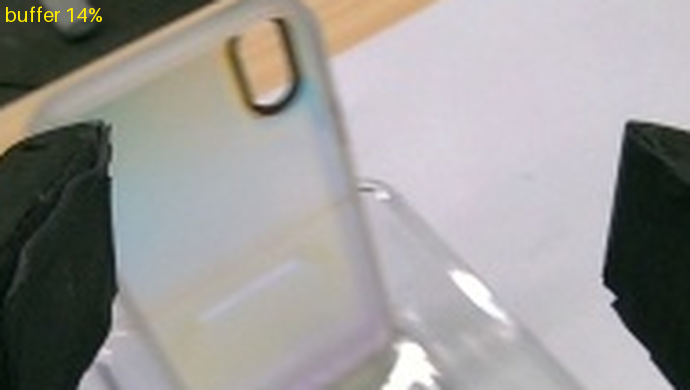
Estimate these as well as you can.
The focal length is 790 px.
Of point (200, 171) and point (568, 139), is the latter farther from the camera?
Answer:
Yes.
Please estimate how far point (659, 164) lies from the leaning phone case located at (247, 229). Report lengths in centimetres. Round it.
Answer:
14
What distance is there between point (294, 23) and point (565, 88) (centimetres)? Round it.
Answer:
20
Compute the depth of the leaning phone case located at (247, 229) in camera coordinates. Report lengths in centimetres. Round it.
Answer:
22
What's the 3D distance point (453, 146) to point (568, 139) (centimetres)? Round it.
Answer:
5
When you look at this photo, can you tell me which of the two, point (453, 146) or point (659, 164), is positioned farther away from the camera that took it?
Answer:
point (453, 146)
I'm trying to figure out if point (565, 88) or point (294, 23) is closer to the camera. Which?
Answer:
point (294, 23)
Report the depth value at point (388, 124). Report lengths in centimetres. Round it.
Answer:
35
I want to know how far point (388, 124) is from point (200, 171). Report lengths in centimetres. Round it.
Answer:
16
